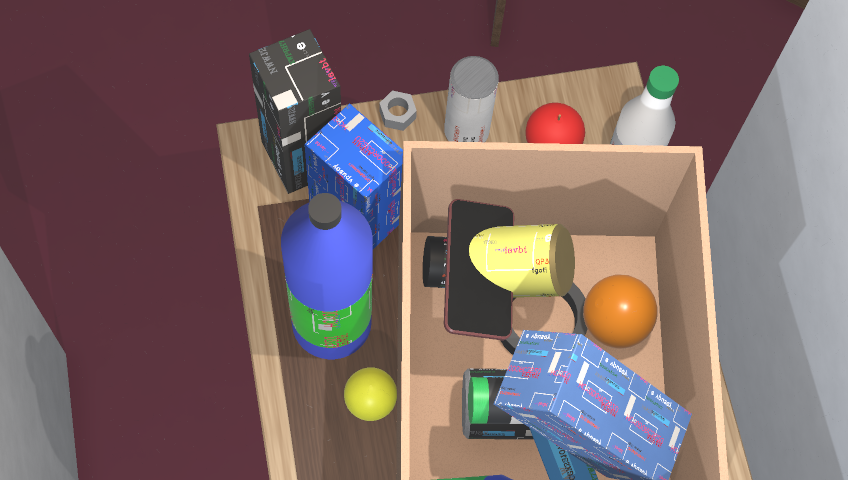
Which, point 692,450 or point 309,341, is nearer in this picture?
point 692,450

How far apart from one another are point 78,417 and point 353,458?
2.938ft

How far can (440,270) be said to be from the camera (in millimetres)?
1548

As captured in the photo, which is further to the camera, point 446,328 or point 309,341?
point 309,341

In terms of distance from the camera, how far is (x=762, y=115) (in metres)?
1.924

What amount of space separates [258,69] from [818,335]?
819 millimetres

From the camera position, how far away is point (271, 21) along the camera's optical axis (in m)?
2.592

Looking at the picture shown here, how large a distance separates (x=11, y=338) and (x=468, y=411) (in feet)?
2.432

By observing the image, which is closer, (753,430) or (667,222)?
(667,222)

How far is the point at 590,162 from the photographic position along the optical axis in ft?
4.832

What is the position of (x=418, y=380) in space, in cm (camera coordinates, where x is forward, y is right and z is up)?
(157.6, -0.6, -15.3)

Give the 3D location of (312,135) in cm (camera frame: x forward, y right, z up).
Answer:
(155.6, -12.0, 11.2)

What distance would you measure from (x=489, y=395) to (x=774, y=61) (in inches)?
55.42

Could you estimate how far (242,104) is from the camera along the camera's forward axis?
2.526m

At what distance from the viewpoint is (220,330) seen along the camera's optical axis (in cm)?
236.6

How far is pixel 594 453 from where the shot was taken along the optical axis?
1368 mm

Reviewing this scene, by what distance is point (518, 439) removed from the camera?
1.525 metres
